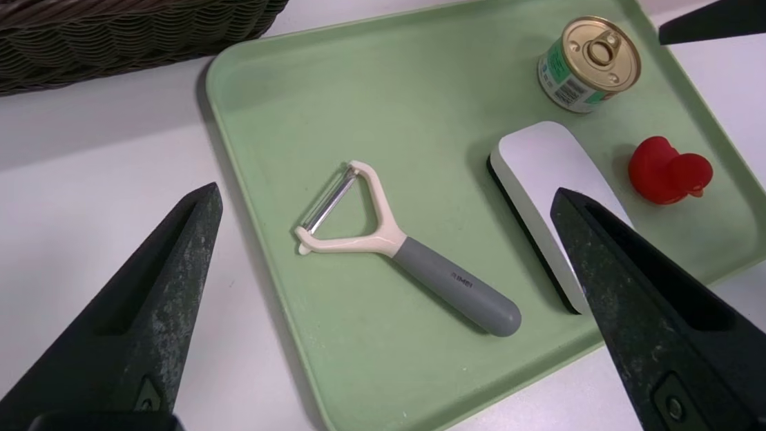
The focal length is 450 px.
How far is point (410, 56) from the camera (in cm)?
33.6
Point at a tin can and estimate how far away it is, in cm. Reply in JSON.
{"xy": [588, 65], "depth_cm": 32.1}
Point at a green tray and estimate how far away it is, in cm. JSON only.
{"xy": [398, 91], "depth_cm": 32.3}
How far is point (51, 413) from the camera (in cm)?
6.0
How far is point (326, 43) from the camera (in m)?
0.323
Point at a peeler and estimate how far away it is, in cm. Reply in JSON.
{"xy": [484, 305], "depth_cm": 26.0}
